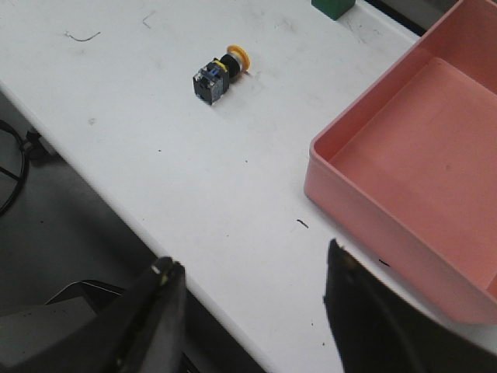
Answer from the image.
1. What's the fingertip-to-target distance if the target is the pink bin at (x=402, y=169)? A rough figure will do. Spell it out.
forty centimetres
